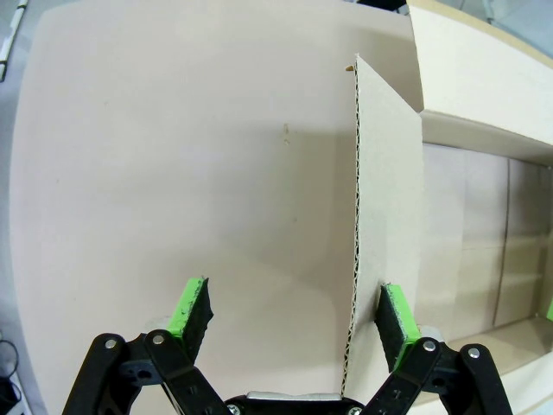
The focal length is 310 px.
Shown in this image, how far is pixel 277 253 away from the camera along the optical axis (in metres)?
0.31

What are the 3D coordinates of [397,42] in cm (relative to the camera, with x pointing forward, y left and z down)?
(32.4, -14.8, -20.6)

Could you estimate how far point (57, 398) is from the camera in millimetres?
284

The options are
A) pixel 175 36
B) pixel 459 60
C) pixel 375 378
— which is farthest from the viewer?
pixel 175 36

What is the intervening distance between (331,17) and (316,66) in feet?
0.23

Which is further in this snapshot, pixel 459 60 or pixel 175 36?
pixel 175 36

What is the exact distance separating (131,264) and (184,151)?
0.13m

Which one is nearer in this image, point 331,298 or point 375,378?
point 375,378

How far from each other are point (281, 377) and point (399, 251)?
0.24m

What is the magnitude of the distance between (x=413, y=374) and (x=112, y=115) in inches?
13.07

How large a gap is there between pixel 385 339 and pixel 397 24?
0.37 meters

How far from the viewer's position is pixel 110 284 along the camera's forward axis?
0.29 m

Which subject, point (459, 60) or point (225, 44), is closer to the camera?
point (459, 60)

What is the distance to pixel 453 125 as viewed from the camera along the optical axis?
239mm

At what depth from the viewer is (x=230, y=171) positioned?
304 mm

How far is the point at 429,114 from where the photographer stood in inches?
8.57

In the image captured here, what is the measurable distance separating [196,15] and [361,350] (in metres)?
0.35

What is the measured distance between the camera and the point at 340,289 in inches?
12.70

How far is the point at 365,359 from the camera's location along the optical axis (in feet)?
0.47

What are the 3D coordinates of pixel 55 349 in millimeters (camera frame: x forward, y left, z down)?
(284, 265, 165)

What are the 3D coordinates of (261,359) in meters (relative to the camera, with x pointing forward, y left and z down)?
(0.314, 0.016, 0.159)

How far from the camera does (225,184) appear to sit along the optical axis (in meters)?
0.30

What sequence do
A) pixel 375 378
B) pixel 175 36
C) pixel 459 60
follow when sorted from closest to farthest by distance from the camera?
1. pixel 375 378
2. pixel 459 60
3. pixel 175 36
